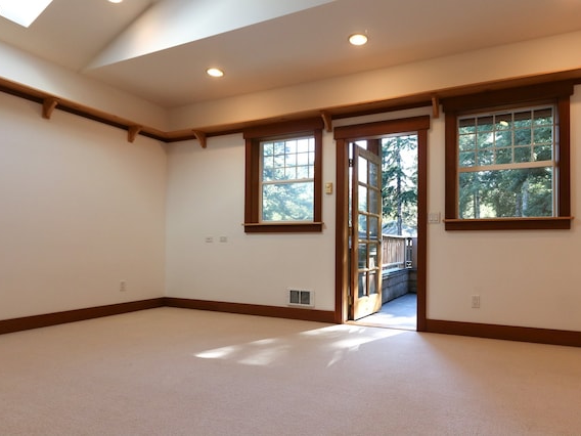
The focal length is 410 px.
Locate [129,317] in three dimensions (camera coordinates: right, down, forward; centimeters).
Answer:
(-182, 112, 455)

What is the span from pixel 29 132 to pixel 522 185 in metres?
4.74

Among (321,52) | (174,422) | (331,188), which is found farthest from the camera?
(331,188)

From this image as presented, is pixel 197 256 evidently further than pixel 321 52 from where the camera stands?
Yes

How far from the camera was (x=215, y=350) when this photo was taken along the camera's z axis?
3158 millimetres

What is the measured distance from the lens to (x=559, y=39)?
3.44 meters

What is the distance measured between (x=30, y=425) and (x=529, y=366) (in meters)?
3.01

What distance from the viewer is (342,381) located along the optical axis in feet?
8.21

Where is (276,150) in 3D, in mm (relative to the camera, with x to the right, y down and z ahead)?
(-174, -835, 5068)

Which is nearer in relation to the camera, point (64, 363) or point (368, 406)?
point (368, 406)

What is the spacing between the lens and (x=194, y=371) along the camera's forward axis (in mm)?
2642

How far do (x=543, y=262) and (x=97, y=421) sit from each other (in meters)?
3.57

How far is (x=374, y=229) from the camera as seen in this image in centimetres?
523

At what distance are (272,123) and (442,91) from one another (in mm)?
1924

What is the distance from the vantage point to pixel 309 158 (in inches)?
190

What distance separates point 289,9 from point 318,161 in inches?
69.7

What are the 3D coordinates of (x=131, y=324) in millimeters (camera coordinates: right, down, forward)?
(-1629, 1094, 4136)

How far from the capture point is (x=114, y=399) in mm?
2150

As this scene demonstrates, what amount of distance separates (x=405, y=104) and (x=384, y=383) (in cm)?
283

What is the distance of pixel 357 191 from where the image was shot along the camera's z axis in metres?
4.64

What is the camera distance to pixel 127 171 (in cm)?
502

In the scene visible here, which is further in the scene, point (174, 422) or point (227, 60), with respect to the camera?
point (227, 60)

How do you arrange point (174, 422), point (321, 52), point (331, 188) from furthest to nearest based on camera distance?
point (331, 188), point (321, 52), point (174, 422)
